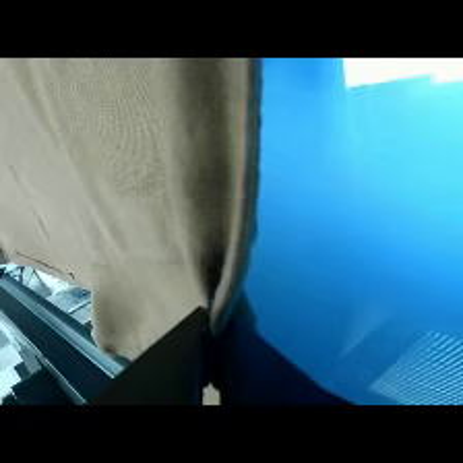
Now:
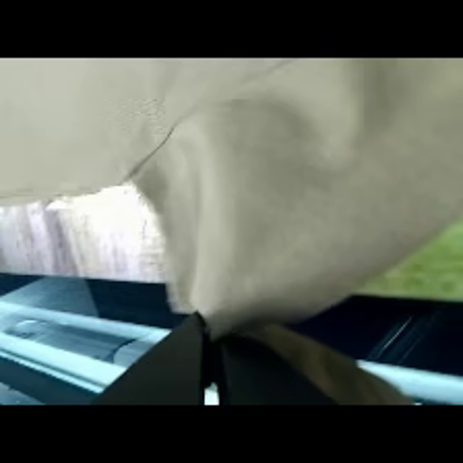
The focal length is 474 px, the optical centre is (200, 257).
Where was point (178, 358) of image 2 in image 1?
on the gripper
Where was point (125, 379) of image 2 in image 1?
on the gripper
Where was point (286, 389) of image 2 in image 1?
on the gripper
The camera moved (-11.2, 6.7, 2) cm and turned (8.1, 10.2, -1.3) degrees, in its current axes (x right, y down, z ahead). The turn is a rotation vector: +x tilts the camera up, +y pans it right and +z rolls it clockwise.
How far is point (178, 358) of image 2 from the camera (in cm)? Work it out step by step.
Same point in image 1: it moves with the camera, so can't triangulate
Depth by eye ≈ 12.0 cm
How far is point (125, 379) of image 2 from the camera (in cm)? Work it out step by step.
Same point in image 1: it moves with the camera, so can't triangulate
Depth by eye ≈ 11.0 cm
